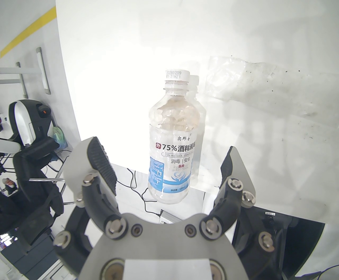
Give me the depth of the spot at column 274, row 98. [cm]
Around 14cm.
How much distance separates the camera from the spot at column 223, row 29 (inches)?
Around 5in.
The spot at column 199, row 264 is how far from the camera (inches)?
Around 2in.
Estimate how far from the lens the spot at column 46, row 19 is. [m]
Around 1.03m.
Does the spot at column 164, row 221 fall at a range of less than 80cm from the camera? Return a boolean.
False
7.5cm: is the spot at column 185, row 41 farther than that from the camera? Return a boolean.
True
